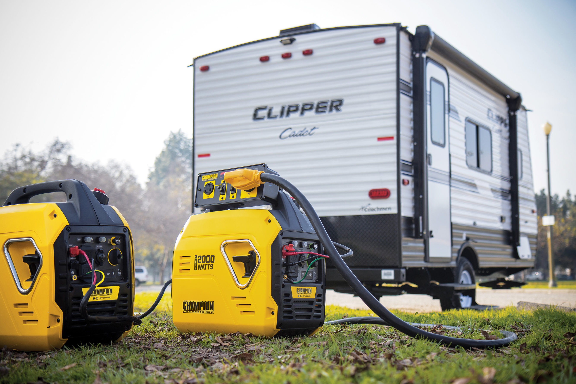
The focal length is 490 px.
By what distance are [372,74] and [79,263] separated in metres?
4.17

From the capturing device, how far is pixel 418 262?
6172 millimetres

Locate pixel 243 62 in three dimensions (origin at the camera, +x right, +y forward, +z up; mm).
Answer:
(-632, 6926, 1825)

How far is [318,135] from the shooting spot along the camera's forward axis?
636 centimetres

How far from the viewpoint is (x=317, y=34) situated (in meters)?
6.53

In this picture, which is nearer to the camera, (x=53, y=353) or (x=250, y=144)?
(x=53, y=353)

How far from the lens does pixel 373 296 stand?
11.1 feet

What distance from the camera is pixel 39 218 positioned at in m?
3.51

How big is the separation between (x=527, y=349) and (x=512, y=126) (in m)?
7.35

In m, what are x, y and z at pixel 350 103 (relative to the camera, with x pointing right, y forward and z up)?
(0.80, 6.25, 1.13)

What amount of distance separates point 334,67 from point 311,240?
10.1 feet

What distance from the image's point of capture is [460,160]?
24.7ft

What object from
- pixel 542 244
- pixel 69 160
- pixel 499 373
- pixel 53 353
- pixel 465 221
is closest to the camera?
pixel 499 373

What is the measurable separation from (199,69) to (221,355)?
4.96m

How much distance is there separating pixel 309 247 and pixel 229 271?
2.24ft

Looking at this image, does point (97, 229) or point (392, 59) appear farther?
point (392, 59)

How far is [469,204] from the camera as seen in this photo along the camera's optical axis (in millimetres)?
7719

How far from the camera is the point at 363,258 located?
6.01 metres

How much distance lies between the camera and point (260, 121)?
672 centimetres

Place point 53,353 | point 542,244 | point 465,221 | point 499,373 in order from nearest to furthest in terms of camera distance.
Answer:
point 499,373 < point 53,353 < point 465,221 < point 542,244

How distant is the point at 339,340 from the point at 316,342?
230 mm

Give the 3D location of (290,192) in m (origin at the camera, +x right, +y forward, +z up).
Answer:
(0.02, 3.62, 0.00)

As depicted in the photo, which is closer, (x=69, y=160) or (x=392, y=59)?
(x=392, y=59)
